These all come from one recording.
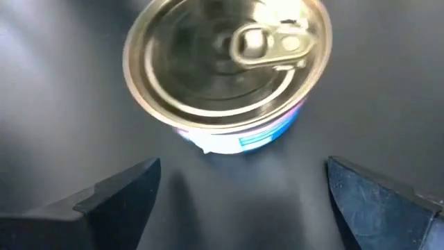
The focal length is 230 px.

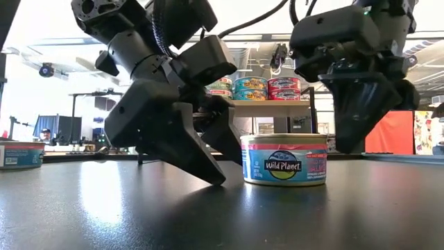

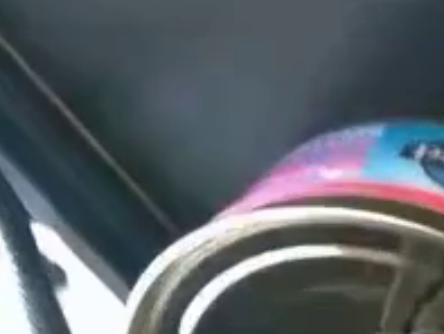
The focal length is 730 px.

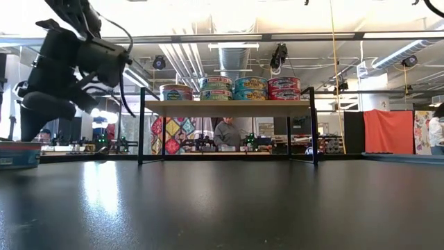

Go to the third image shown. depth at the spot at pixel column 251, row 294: 115 mm.
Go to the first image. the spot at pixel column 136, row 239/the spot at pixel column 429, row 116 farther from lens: The spot at pixel column 429, row 116.
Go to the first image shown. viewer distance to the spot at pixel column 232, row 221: 104 mm.
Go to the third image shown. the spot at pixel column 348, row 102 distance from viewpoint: 145 mm.
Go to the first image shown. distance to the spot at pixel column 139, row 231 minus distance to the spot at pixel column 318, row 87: -32 mm.
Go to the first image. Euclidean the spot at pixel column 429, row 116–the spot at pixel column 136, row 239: 141 mm.
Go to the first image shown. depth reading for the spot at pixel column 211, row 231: 104 mm.
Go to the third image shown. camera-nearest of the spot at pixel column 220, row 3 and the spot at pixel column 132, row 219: The spot at pixel column 220, row 3.
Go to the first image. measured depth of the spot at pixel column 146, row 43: 96 mm.
